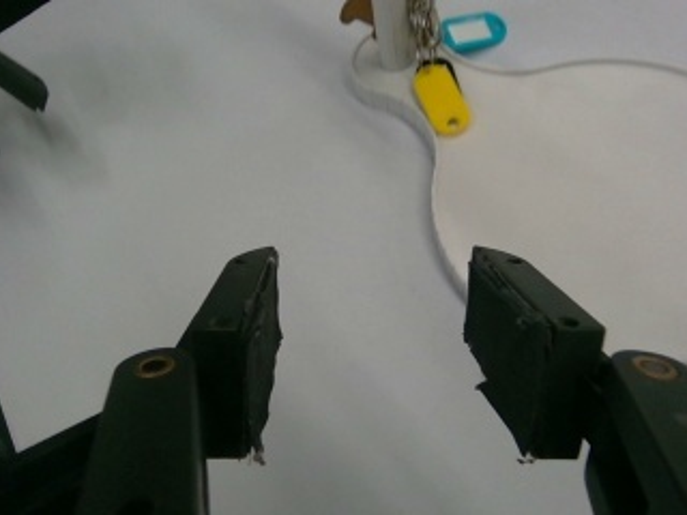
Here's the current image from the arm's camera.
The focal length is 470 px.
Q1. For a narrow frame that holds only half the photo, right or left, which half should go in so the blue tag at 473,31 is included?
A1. Right

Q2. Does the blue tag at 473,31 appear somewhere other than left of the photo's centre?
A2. Yes

